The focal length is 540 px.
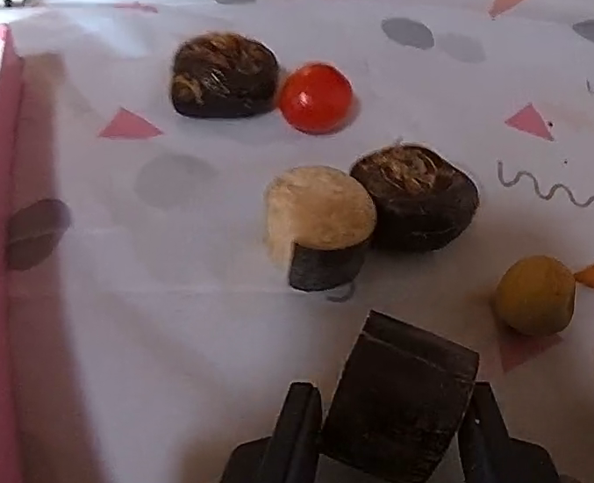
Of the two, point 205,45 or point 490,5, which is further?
point 490,5

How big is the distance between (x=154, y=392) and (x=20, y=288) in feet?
0.187

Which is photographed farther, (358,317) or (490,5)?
(490,5)

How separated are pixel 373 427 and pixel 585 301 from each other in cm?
10.6

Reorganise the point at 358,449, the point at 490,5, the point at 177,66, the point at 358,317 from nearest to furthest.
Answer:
the point at 358,449 → the point at 358,317 → the point at 177,66 → the point at 490,5

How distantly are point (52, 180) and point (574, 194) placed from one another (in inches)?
8.11

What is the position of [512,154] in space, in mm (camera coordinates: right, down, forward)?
(92, -38, 216)

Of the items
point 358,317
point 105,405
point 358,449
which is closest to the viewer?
point 358,449

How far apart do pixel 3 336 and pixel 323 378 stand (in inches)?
3.61

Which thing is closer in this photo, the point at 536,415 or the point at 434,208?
the point at 536,415

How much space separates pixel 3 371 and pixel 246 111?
0.134 meters

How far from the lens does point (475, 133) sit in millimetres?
223

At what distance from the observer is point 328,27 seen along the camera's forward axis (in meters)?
0.266

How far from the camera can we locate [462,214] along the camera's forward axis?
16.8cm

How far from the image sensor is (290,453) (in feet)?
0.303

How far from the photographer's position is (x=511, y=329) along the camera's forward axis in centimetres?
15.7

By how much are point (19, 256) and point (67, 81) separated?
0.102 meters

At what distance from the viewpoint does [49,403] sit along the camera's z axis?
0.130 meters

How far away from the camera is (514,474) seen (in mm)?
80

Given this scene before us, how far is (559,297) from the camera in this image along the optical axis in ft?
0.475

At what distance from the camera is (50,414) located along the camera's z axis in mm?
128

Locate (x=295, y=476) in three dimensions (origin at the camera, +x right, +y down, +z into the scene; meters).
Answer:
(-0.001, 0.040, 0.087)

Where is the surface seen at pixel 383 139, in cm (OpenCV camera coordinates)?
(3.5, -4.2, 21.5)
